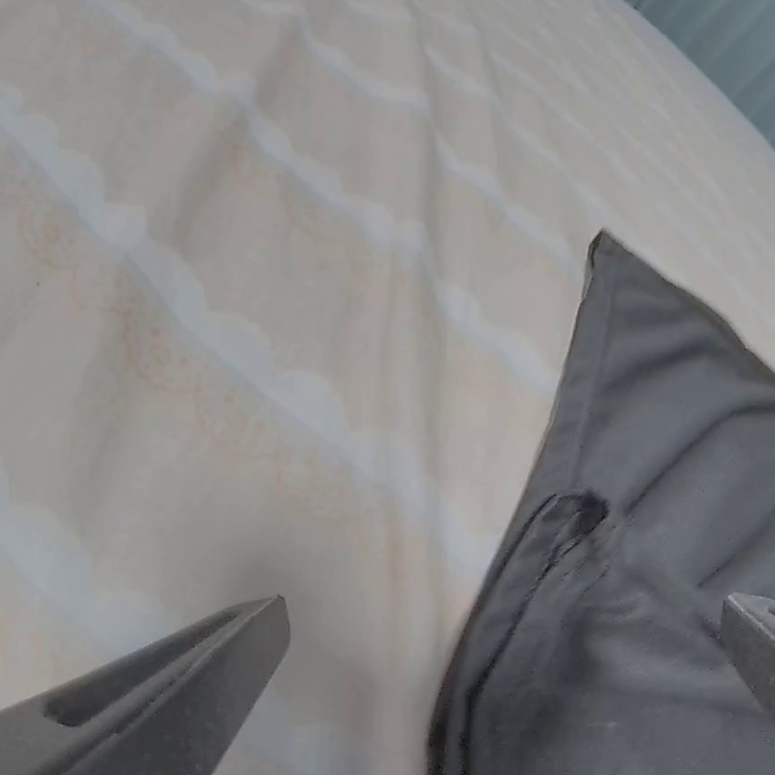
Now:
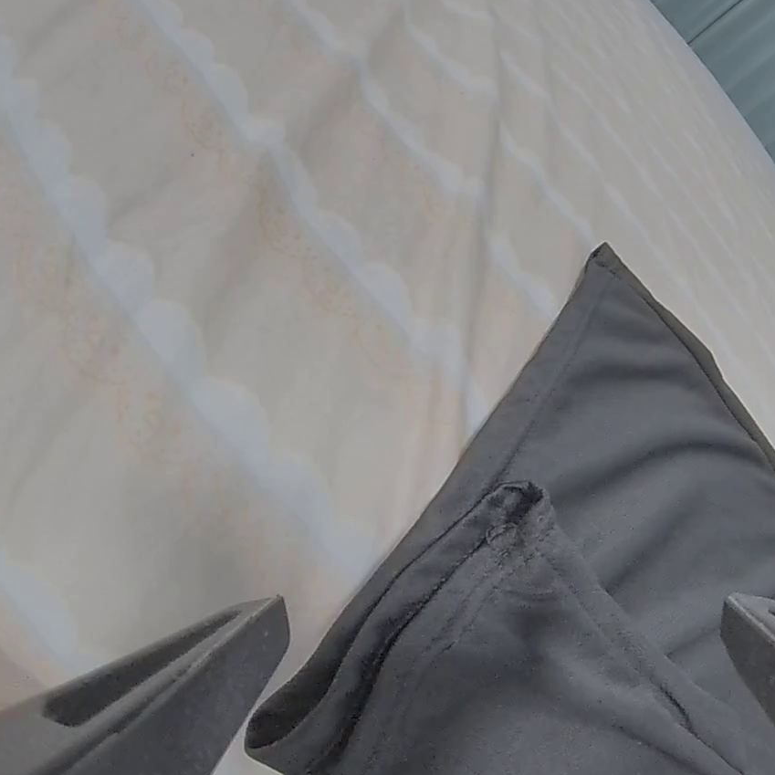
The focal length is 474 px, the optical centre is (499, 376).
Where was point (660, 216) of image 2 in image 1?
[643, 207]
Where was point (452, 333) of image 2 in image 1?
[408, 440]
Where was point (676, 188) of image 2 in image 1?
[654, 169]
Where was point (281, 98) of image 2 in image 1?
[146, 174]
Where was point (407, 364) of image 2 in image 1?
[354, 502]
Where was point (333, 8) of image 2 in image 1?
[212, 42]
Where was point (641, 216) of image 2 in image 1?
[622, 213]
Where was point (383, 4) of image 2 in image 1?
[276, 23]
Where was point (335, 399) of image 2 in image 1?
[266, 578]
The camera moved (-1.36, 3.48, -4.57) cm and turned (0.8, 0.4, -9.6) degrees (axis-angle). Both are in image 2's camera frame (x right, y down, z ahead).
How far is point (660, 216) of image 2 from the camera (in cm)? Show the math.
In image 1: (643, 207)
Lens distortion: too large to triangulate
Depth by eye ≈ 37.6 cm
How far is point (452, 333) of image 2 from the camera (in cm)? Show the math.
In image 1: (408, 440)
Lens distortion: small
Without the rotation = (408, 440) rotated by (-0.8, -0.4, 9.6) degrees = (394, 430)
Parallax in y = 430 - 333 = 97 px
Pixels from centre = 430 - 376 = 54 px
Depth = (focal length × move down - pixels from centre × move ahead) / parallax = (474 × 3.48 - 54 × (-4.57)) / 97 = (1649.52 - (-246.78)) / 97 = 1896.3 / 97 = 19.5 cm
